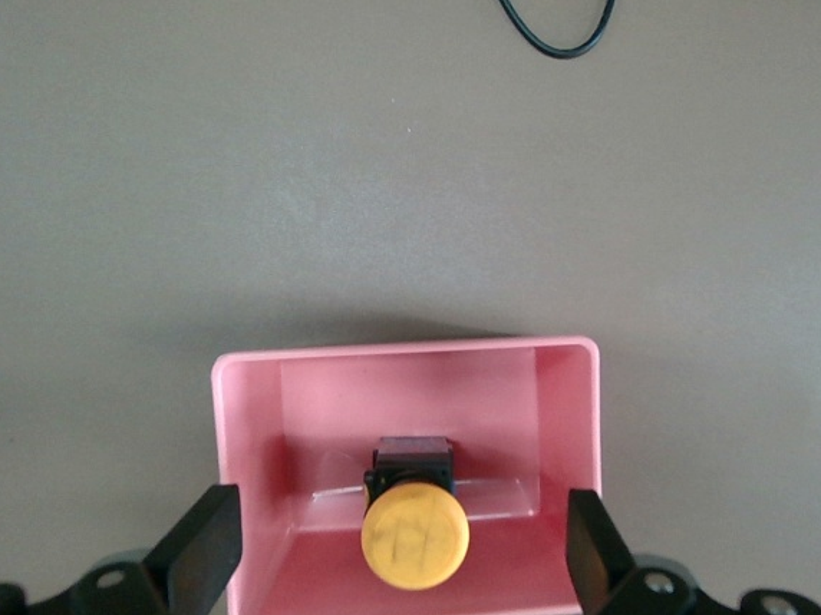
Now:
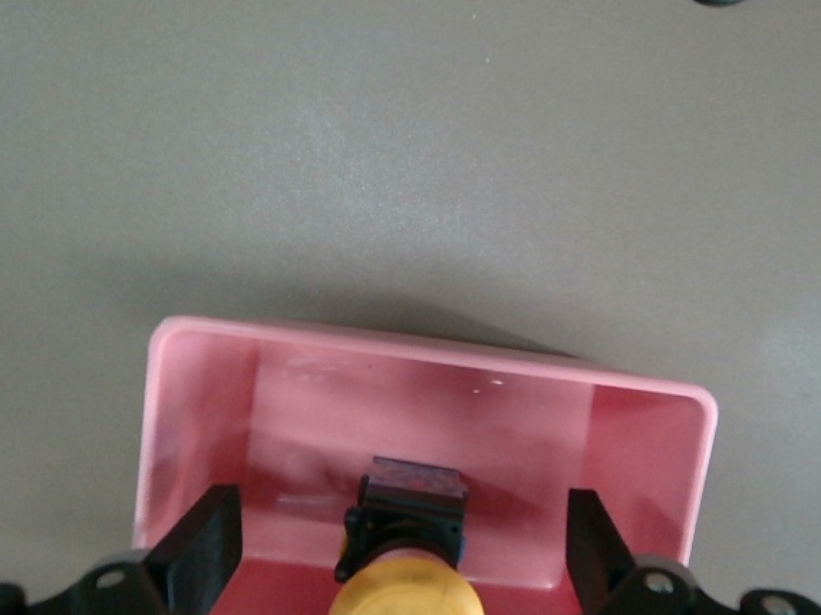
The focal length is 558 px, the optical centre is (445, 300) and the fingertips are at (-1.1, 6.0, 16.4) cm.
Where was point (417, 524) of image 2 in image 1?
[415, 471]
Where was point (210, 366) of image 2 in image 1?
[250, 385]
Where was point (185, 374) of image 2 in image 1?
[236, 393]
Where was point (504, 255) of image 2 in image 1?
[449, 270]
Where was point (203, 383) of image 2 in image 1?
[248, 398]
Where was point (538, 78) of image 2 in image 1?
[449, 135]
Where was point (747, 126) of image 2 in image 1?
[611, 141]
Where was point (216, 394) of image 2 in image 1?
[257, 406]
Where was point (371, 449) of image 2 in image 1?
[377, 432]
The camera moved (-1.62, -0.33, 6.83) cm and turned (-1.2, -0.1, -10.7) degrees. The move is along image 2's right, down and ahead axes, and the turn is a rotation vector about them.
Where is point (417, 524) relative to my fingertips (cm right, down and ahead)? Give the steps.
Same point in image 1: (415, 471)
Lens distortion: small
Without the rotation = (415, 471) rotated by (1.2, 0.1, 10.7) degrees = (386, 450)
Parallax in y = 450 - 524 = -74 px
Pixels from centre = 450 - 300 = 150 px
Depth = (focal length * move down - pixels from centre * move ahead) / parallax = (558 * (-0.33) - 150 * 6.83) / (-74) = (-184.14 - 1024.5) / (-74) = -1208.64 / (-74) = 16.3 cm
Right of the camera = (x - centre x) * depth / focal length = (417 - 445) * 16.3 / 558 = -0.8 cm
Down from the camera = (y - centre y) * depth / focal length = (524 - 300) * 16.3 / 558 = 6.5 cm
Offset = (right, down, depth) - fingertips = (-0.8, 6.5, 16.3) - (-1.1, 6.0, 16.4) = (0.3, 0.5, -0.1) cm
Would the fingertips close on that exact spot? yes
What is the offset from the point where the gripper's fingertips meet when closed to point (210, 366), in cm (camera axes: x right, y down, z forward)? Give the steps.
Same point in image 1: (250, 385)
Lens distortion: small
Without the rotation = (250, 385) rotated by (1.2, 0.1, 10.7) degrees = (240, 336)
Parallax in x = 240 - 210 = 30 px
Pixels from centre = 240 - 445 = -205 px
Depth = (focal length * move right - pixels from centre * move ahead) / parallax = (558 * (-1.62) - (-205) * 6.83) / 30 = (-903.96 - (-1400.15)) / 30 = 496.19 / 30 = 16.5 cm
Right of the camera = (x - centre x) * depth / focal length = (210 - 445) * 16.5 / 558 = -6.9 cm
Down from the camera = (y - centre y) * depth / focal length = (366 - 300) * 16.5 / 558 = 2.0 cm
Offset = (right, down, depth) - fingertips = (-6.9, 2.0, 16.5) - (-1.1, 6.0, 16.4) = (-5.8, -4.0, 0.1) cm
Would the fingertips close on that exact spot? no
